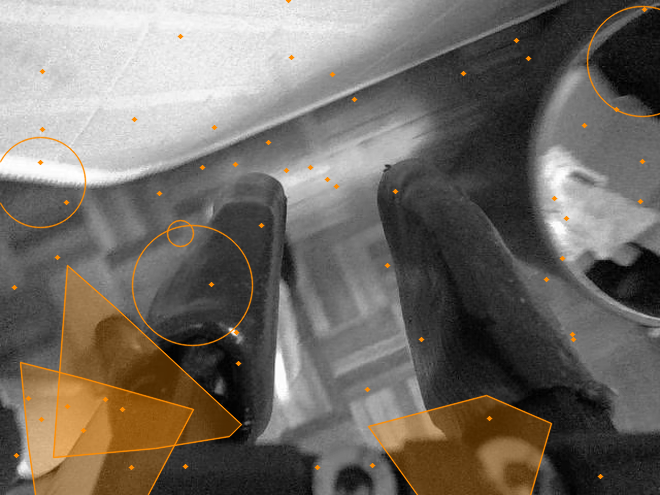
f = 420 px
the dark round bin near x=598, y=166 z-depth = 19.2 in
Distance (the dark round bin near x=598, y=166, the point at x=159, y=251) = 24.2 in
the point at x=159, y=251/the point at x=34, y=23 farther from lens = The point at x=159, y=251
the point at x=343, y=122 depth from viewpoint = 25.6 in
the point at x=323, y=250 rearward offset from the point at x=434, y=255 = 23.8 in
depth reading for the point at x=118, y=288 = 25.6 in
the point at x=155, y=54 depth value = 11.6 in
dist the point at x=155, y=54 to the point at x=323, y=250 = 16.5 in
